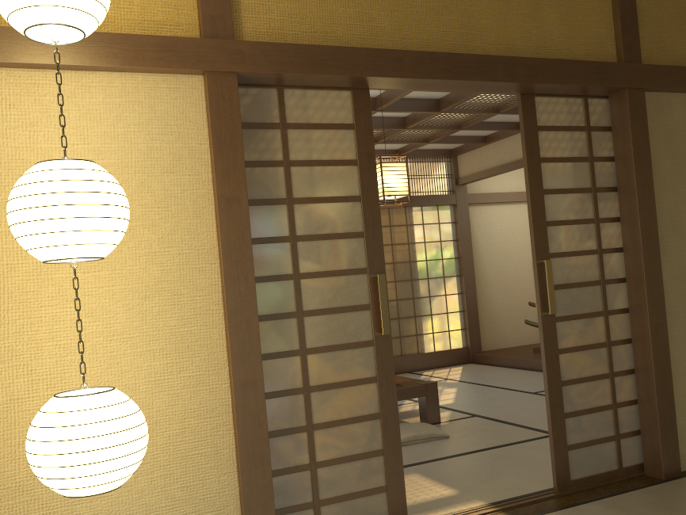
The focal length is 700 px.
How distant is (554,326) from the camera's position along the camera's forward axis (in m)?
3.92

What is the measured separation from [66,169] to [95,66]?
3.10ft

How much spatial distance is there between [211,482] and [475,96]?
4973 millimetres

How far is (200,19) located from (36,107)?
0.79 metres

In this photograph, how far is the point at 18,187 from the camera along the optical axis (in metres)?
2.08

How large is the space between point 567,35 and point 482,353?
6238 mm

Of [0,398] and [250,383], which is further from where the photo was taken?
[250,383]

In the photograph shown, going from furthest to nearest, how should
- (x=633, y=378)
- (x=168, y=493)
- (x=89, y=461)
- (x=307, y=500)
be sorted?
(x=633, y=378), (x=307, y=500), (x=168, y=493), (x=89, y=461)

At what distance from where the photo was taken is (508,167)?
877cm

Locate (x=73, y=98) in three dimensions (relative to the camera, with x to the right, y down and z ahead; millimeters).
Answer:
(-1100, -647, 2875)

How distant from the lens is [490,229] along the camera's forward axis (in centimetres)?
1009

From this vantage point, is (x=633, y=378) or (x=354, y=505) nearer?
(x=354, y=505)

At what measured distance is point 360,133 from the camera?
11.6 ft

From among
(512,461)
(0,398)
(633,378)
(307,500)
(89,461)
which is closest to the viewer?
(89,461)

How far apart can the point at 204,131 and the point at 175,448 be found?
1.37 m

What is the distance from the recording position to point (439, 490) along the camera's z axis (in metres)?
4.09

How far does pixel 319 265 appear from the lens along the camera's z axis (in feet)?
11.1

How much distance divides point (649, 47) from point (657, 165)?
0.70 meters

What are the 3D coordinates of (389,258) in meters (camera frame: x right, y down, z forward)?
(0.62, 0.02, 9.43)

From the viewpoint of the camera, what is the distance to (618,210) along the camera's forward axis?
13.7 ft

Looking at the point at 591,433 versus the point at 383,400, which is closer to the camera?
the point at 383,400

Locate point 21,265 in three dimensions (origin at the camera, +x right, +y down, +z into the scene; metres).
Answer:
(-1.26, 0.03, 2.75)

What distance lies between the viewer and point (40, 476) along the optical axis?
6.74 ft
